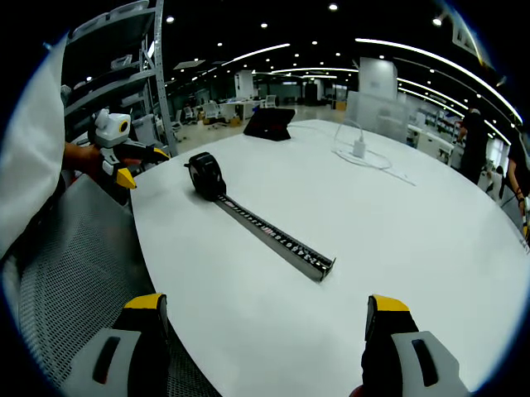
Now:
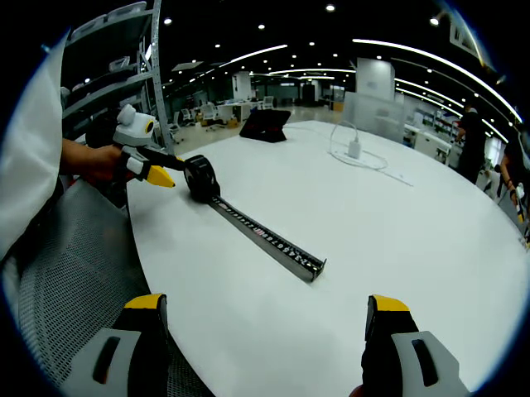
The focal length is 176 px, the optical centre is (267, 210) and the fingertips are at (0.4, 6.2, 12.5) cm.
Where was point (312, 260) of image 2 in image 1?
[321, 259]
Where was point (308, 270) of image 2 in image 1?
[317, 269]
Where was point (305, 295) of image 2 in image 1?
[312, 294]
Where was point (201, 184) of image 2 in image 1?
[207, 182]
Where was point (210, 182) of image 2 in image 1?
[216, 180]
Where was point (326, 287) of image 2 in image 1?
[333, 286]
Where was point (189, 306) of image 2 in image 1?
[194, 305]
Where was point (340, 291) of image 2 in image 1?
[348, 290]
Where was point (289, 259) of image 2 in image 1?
[298, 258]
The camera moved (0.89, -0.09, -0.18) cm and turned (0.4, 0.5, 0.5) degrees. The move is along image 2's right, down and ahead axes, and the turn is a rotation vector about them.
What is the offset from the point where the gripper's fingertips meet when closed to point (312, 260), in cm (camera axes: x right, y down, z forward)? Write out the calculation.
Match in image 1: (321, 259)
Lens distortion: small
Corrected for the turn = (321, 259) rotated by (-0.4, -0.5, -0.5) degrees = (320, 260)
Disparity in x = 320 - 312 = 8 px, too small to triangulate
Estimated depth ≈ 19.6 cm
Right of the camera ≈ 5.3 cm
Down from the camera ≈ 6.0 cm
Offset = (right, down, depth) - fingertips = (5.3, 6.0, 19.6) - (0.4, 6.2, 12.5) = (4.9, -0.2, 7.1) cm
If I closed now, would that point be between the fingertips? no
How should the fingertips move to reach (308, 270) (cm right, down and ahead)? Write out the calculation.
Match in image 1: (317, 269)
Lens distortion: small
Corrected for the turn = (317, 269) rotated by (-0.4, -0.5, -0.5) degrees = (316, 270)
Disparity in x = 316 - 308 = 8 px, too small to triangulate
Estimated depth ≈ 18.6 cm
Right of the camera ≈ 4.6 cm
Down from the camera ≈ 6.9 cm
Offset = (right, down, depth) - fingertips = (4.6, 6.9, 18.6) - (0.4, 6.2, 12.5) = (4.2, 0.7, 6.1) cm
If I closed now, would that point be between the fingertips? no
